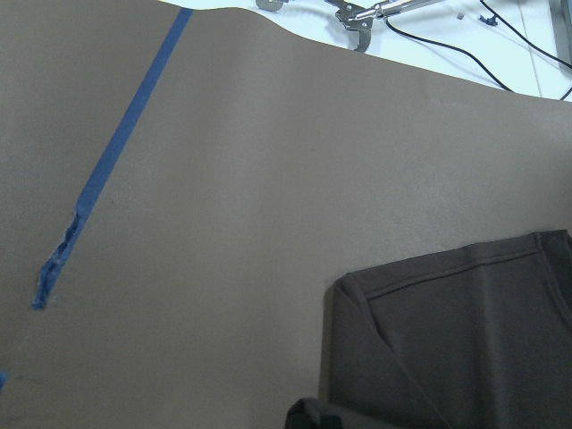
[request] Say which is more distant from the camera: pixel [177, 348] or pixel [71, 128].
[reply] pixel [71, 128]
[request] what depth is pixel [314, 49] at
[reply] about 338 mm
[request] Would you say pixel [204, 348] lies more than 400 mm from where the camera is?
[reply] no
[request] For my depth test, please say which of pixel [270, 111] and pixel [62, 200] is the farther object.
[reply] pixel [270, 111]
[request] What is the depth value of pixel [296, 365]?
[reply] about 210 mm
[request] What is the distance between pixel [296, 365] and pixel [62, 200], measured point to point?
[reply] about 158 mm
